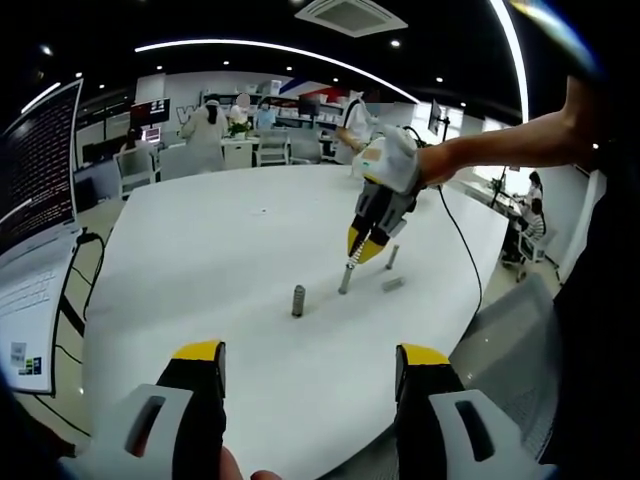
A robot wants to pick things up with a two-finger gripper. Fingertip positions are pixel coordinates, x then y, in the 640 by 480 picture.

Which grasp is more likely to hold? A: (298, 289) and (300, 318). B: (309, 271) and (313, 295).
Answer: A

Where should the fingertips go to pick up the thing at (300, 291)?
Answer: [[291, 292], [306, 314]]

